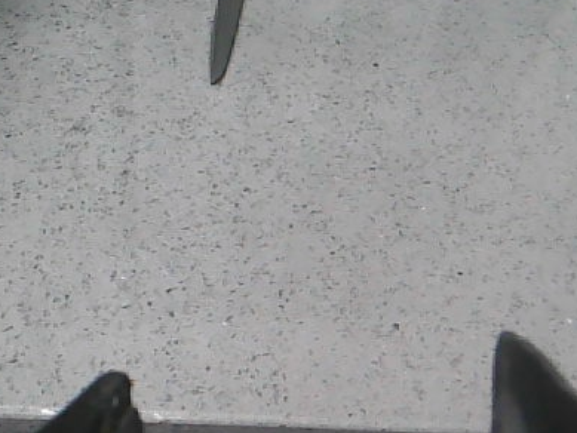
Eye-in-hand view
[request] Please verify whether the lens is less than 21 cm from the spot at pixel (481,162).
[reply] No
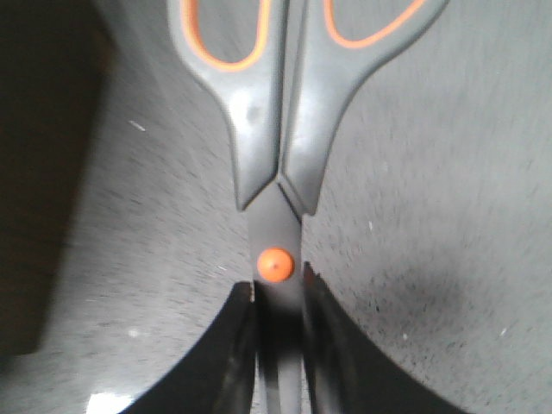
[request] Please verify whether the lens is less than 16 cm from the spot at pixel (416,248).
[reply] No
